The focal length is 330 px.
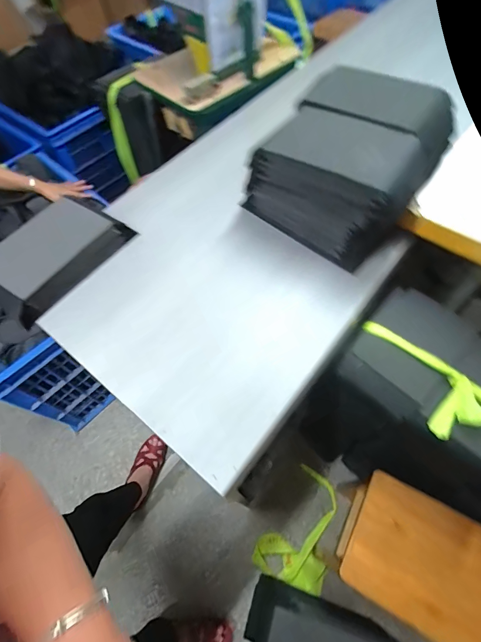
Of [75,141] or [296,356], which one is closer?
[296,356]

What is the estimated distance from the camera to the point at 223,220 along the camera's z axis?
72.6cm

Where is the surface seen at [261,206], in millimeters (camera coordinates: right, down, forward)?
(43, -236, 679)

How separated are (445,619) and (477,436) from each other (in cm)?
35.6

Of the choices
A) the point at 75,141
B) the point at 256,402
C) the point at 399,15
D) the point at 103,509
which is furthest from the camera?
the point at 75,141

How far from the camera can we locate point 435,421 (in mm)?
569

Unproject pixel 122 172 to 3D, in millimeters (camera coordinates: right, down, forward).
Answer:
(-581, -729, 1613)

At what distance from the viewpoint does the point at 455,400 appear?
1.885ft

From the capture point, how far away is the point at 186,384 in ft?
1.799

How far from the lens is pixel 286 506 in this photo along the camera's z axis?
1051 mm

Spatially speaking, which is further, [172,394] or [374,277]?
[374,277]

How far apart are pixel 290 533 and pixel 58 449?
2.763 ft

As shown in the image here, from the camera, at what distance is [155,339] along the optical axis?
0.616 m

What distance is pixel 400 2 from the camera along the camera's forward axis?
1068mm

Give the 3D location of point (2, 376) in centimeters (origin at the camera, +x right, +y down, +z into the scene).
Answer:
(-59.2, 13.8, 81.6)

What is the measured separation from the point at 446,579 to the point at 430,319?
486mm

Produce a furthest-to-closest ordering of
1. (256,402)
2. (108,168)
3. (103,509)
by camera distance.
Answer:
(108,168)
(103,509)
(256,402)

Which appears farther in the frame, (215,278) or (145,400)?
(215,278)

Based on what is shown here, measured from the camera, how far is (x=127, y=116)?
4.158ft

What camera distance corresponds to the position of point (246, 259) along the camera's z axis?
67.8cm

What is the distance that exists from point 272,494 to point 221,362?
722 mm

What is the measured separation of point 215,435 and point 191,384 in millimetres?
94

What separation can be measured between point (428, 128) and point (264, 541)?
114.1 cm
